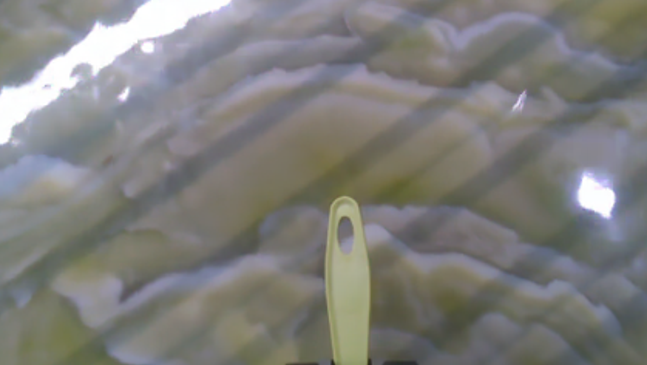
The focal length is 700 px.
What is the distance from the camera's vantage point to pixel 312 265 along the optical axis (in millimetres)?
297

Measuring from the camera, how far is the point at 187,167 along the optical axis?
30.7cm

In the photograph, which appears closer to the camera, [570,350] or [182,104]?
[570,350]

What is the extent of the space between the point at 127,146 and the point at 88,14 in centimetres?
6.4

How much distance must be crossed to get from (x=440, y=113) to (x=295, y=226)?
0.266 ft

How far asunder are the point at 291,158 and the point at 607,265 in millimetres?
143

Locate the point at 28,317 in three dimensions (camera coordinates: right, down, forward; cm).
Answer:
(-12.2, 5.6, 29.8)

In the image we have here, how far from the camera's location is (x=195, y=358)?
292mm

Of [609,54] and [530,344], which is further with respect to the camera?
[609,54]

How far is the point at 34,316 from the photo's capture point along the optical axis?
0.979 feet

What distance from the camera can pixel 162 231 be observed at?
30.2 centimetres

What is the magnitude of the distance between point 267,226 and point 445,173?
8.0cm

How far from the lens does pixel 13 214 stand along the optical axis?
1.005ft

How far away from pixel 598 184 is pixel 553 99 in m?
0.04

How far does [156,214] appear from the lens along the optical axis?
0.30 m

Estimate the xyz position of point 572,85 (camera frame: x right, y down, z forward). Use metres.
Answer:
(0.111, -0.043, 0.306)

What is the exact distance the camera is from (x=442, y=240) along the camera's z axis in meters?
0.30

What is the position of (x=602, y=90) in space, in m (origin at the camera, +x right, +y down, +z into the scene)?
(0.125, -0.041, 0.305)

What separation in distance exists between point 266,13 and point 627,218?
0.18 metres

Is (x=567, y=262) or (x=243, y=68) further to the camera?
(x=243, y=68)

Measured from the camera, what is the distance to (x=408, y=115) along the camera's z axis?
307mm
